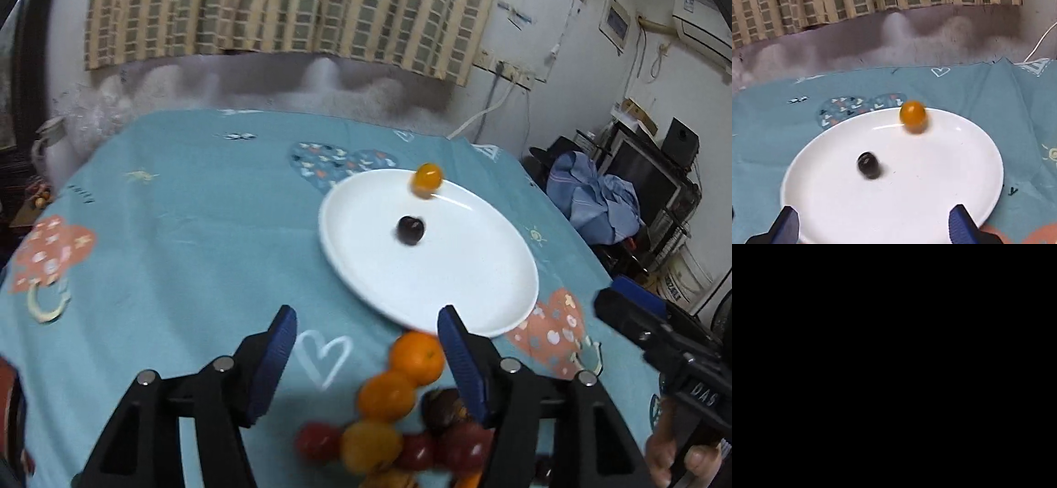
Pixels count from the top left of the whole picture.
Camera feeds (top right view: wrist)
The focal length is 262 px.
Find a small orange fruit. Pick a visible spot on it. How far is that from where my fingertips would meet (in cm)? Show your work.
Where the fingertips would meet: at (877, 214), depth ~ 12.9 cm
Small orange fruit: at (913, 116), depth ~ 35.9 cm
Ahead = object depth - fingertip depth = 35.9 - 12.9 = 23.0 cm
Right of the fingertips ~ 5.2 cm
Down from the fingertips ~ -7.2 cm
Straight-line distance = sqrt(ahead**2 + right**2 + down**2) = sqrt(23.0**2 + 5.2**2 + (-7.2)**2) = 24.7 cm
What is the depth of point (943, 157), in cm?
33.1
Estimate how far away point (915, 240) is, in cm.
24.0
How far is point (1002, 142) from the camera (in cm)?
32.6
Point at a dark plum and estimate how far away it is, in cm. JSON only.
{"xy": [869, 164], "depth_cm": 31.6}
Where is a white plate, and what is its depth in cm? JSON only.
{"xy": [920, 217], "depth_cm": 26.5}
